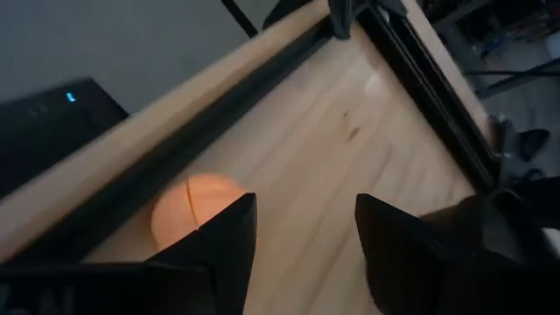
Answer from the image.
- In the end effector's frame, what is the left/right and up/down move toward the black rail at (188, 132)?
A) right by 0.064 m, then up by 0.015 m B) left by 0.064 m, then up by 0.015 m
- B
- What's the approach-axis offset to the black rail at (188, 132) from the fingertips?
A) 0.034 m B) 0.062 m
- B
